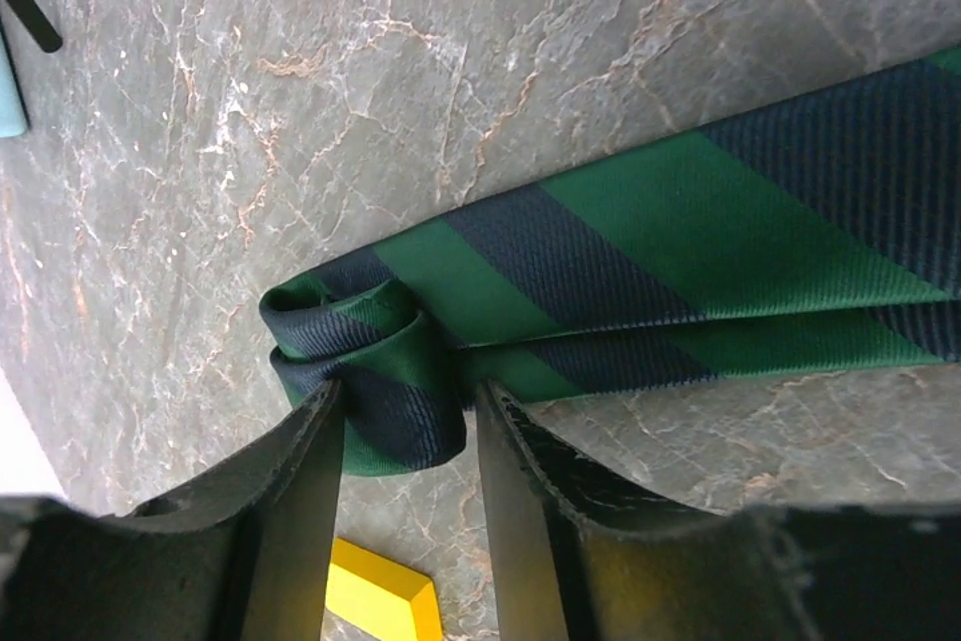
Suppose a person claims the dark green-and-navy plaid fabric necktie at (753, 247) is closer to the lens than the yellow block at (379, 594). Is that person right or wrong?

right

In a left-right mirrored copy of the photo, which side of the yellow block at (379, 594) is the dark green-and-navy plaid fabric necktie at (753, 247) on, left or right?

left

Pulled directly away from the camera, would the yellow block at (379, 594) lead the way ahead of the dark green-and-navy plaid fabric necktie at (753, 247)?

yes

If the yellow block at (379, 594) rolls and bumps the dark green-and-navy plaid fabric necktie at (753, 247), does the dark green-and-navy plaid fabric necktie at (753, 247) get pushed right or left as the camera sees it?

right

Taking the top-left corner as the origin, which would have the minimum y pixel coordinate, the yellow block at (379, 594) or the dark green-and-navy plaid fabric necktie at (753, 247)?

the dark green-and-navy plaid fabric necktie

